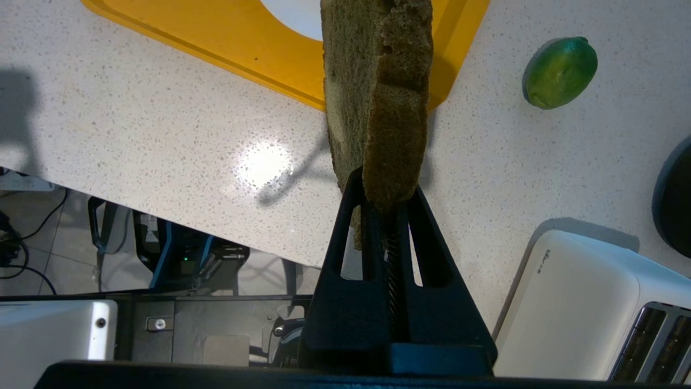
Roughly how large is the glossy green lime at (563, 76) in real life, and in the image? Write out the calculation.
Real size: about 7.1 cm
Endpoints: (537, 50), (580, 93)
Size in pixels = sqrt((580 - 537)^2 + (93 - 50)^2) = 61 px
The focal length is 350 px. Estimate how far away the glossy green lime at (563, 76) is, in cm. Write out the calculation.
Depth = focal length * real size / size in pixels = 350 * 7.1 / 61 = 40.7 cm
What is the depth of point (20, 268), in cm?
132.5
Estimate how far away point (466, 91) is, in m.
0.432
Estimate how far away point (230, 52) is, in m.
0.390
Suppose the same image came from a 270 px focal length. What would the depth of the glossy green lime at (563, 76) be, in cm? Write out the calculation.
Depth = focal length * real size / size in pixels = 270 * 7.1 / 61 = 31.4 cm
